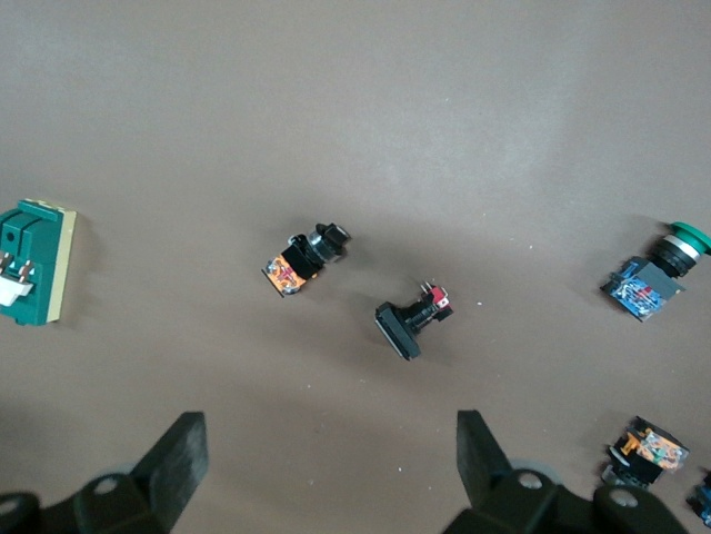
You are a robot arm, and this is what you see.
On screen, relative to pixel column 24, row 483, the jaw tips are higher.
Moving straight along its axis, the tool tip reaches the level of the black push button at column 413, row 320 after 21 cm.
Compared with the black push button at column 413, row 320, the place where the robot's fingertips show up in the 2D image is lower.
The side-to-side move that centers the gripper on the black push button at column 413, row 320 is 6 cm to the right.
